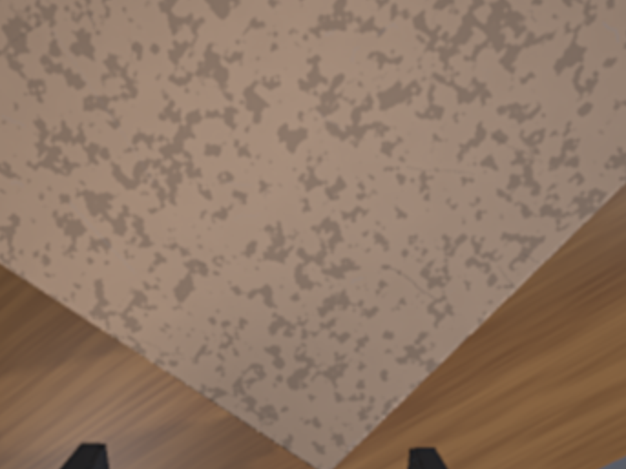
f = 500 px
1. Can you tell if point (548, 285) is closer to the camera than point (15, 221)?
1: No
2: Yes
1: No
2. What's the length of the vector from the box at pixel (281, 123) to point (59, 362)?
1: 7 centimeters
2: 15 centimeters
2: 15 centimeters
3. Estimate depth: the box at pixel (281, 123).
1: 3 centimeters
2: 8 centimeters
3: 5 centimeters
2: 8 centimeters
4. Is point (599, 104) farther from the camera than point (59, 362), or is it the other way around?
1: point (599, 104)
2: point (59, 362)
2: point (59, 362)
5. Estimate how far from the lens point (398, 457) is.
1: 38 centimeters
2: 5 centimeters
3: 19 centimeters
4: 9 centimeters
3: 19 centimeters
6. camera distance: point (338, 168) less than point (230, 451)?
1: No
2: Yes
2: Yes
